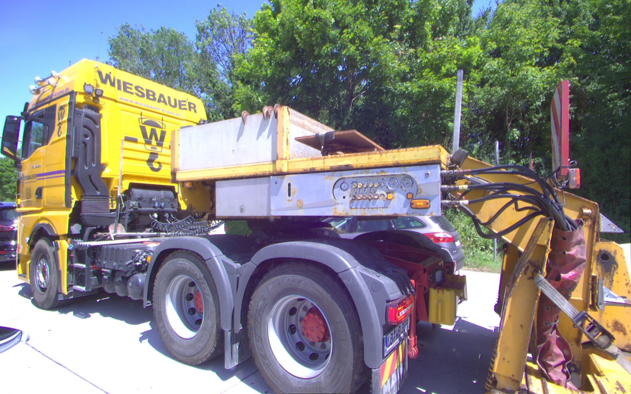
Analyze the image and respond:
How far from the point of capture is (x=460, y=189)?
1.96m

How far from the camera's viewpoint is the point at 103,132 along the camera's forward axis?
15.9 feet

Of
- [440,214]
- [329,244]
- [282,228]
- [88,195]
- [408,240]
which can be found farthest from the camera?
[88,195]

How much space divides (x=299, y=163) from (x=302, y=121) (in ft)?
1.20

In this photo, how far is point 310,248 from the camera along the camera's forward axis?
397cm

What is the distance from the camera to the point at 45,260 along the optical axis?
15.8 feet

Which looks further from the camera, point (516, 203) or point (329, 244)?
point (329, 244)

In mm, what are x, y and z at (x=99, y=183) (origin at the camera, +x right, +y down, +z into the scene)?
(-3221, -278, 4811)

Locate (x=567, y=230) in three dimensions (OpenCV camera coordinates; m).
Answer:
(1.31, 0.14, 1.67)

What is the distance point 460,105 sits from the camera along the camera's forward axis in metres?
2.29

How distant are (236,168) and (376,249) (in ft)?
6.29

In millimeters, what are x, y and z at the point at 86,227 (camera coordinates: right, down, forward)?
(-3417, 345, 4805)

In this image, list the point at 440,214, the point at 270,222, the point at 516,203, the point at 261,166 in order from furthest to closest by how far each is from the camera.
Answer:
1. the point at 270,222
2. the point at 261,166
3. the point at 516,203
4. the point at 440,214

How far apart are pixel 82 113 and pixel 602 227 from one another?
5.85 meters

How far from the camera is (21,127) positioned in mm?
5342

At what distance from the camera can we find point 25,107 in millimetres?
5522

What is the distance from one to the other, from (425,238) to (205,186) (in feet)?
9.00

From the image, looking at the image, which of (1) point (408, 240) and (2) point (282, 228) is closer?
(2) point (282, 228)

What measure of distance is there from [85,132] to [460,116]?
490 centimetres

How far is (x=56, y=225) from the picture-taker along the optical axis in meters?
4.57

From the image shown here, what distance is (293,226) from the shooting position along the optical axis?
3.07 metres

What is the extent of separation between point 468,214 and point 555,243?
2.19 ft

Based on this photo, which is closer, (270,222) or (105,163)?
(270,222)
